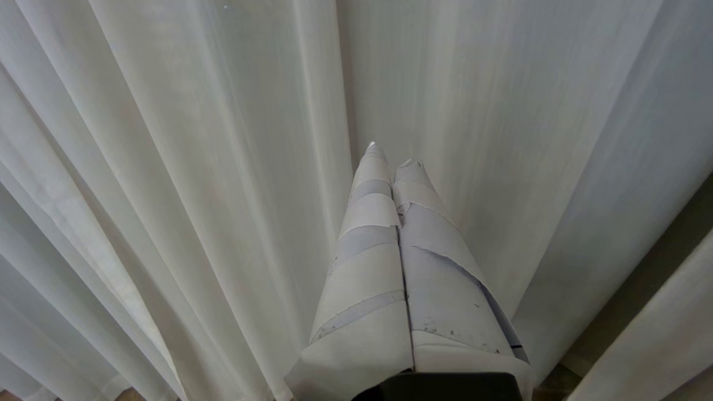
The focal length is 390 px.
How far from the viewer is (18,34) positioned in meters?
0.368

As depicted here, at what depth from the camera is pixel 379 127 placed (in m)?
0.474

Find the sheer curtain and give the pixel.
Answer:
(183, 164)

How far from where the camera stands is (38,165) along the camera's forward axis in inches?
17.59

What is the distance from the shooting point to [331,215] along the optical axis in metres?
0.564
